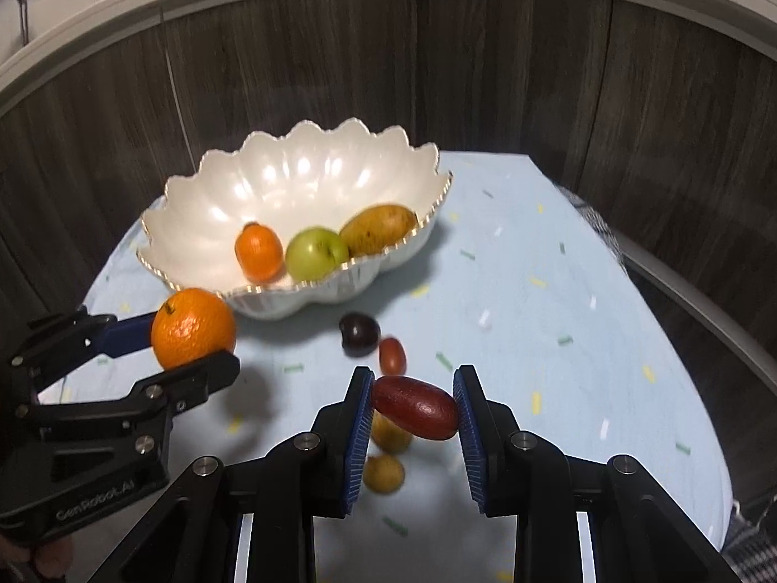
Query: If a flash went off at the camera, which object would its light reach first, the dark red date at pixel [415, 407] or the dark plum?
Result: the dark red date
Query: Sorting objects by depth in ascending order, with depth measured from the camera, which comes first, the dark red date at pixel [415, 407] or the dark plum?
Result: the dark red date
